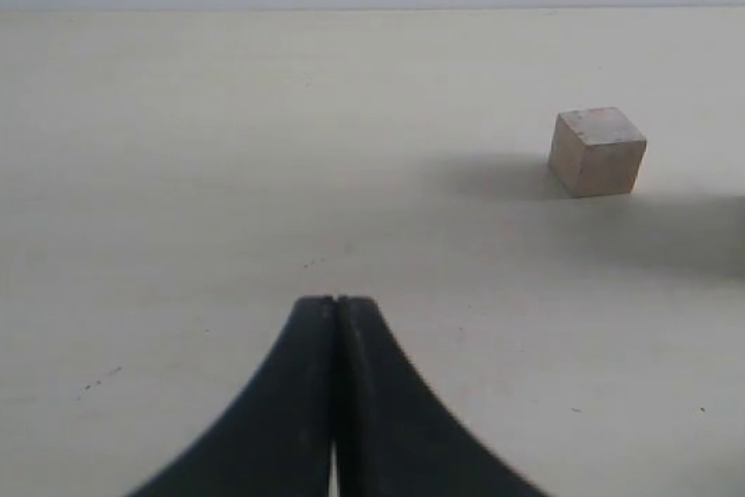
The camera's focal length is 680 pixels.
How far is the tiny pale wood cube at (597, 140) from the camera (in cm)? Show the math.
Physical size ≈ 5.4 cm
Opposite edges: (597, 109), (597, 195)
Apparent size = 195 - 109 = 86 px
Depth = focal length × physical size / apparent size = 680 × 5.4 / 86 = 42.7 cm
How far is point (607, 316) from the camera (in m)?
0.351
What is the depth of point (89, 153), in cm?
47.2
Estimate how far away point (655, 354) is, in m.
0.331
